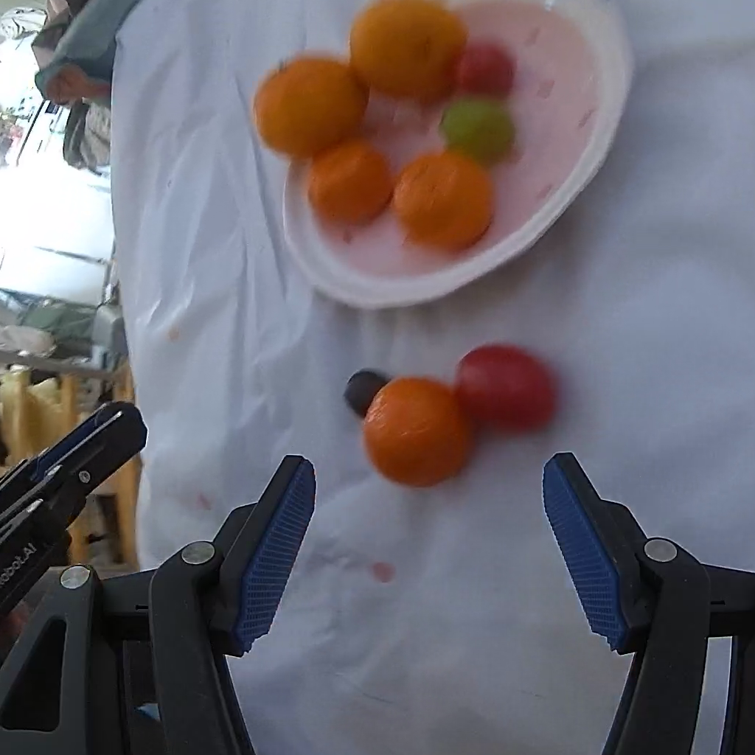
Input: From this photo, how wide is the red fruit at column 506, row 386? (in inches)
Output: 1.5 inches
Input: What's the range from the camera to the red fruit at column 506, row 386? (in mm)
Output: 152 millimetres
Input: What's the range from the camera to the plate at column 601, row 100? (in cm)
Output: 14.6 centimetres
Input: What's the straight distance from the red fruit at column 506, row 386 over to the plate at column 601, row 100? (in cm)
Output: 11.5 centimetres
